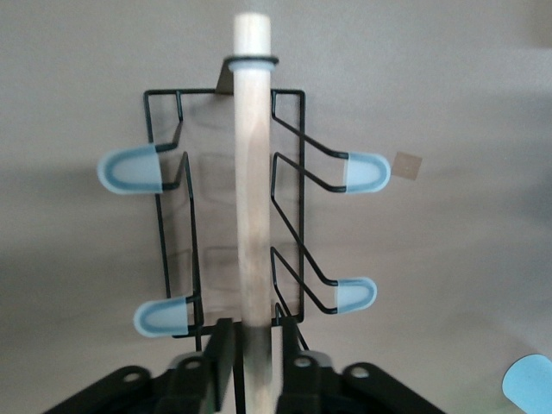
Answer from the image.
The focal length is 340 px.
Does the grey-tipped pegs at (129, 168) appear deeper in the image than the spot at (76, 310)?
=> no
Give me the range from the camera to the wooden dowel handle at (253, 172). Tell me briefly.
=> The wooden dowel handle at (253, 172) is at a depth of 13.1 cm.
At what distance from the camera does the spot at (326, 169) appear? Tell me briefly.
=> The camera sees the spot at (326, 169) at a depth of 31.6 cm.
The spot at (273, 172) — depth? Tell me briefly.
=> The z-distance from the camera to the spot at (273, 172) is 30.7 cm.
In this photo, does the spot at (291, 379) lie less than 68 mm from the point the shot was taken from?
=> no
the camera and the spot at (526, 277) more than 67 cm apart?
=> no
